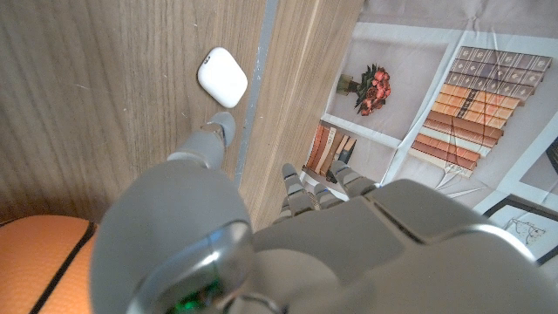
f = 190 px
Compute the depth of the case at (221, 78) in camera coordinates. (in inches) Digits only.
8.1
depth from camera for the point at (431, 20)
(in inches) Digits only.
13.4
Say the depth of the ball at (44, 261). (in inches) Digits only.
4.5
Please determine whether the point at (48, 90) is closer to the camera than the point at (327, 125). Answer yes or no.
Yes.
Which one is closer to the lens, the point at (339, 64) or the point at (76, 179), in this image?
point at (76, 179)
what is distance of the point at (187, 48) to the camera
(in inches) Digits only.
7.3
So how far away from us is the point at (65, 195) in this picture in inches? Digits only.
6.6
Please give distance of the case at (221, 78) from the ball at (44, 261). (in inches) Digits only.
7.2
